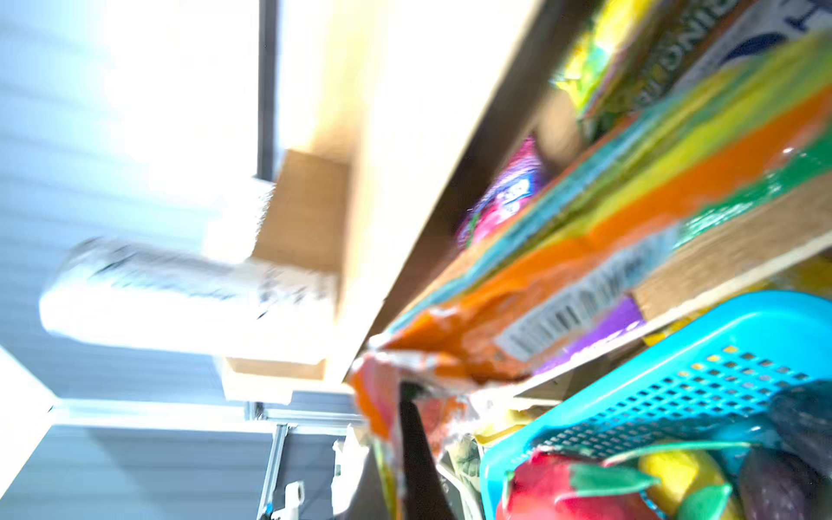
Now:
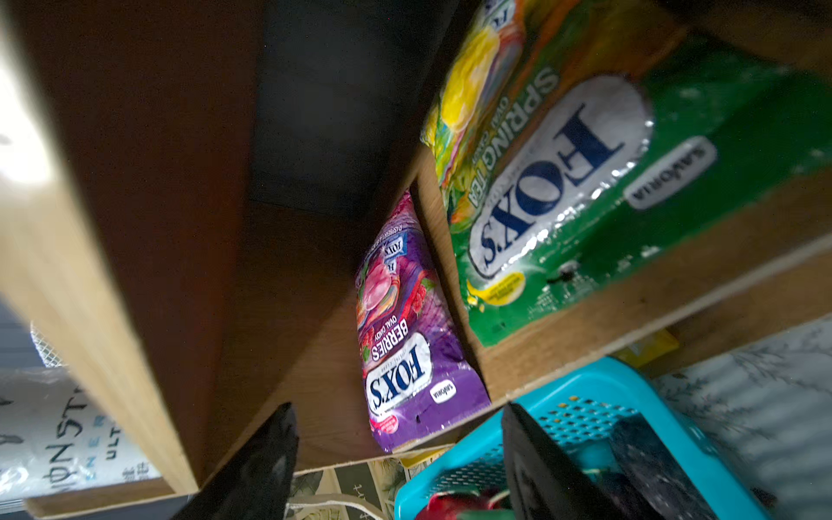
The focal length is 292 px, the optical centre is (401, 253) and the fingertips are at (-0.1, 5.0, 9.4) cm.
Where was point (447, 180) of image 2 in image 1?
[596, 107]
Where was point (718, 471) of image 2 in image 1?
out of view
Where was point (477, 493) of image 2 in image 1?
[588, 453]
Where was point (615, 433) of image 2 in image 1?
[775, 405]
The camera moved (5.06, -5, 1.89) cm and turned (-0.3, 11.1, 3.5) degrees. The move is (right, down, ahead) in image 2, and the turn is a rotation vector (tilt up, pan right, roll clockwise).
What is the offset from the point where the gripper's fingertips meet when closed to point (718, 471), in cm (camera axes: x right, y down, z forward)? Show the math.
Match in image 1: out of view, so can't triangulate
Depth ≈ 12.6 cm
Right of the camera ≈ 13.7 cm
Down from the camera ≈ 8.8 cm
Offset = (right, down, depth) − fingertips = (13.7, 8.8, 12.6) − (-0.1, 5.0, 9.4) = (13.8, 3.8, 3.2) cm
Between the fingers? no
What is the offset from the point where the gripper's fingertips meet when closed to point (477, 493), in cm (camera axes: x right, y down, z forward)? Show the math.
Match in image 1: (588, 453)
Lens distortion: small
Without the rotation = (588, 453) rotated by (0.3, -11.1, -3.5) degrees = (526, 422)
Disparity in y = 422 − 493 = -71 px
Pixels from centre = 422 − 253 = 169 px
Depth = (focal length × move down − pixels from centre × move ahead) / disparity = (292 × (-5) − 169 × 1.89) / (-71) = (-1460 − 319.41) / (-71) = -1779.41 / (-71) = 25.1 cm
Right of the camera ≈ 6.6 cm
Down from the camera ≈ 19.3 cm
Offset = (right, down, depth) − fingertips = (6.6, 19.3, 25.1) − (-0.1, 5.0, 9.4) = (6.7, 14.3, 15.7) cm
Between the fingers? no
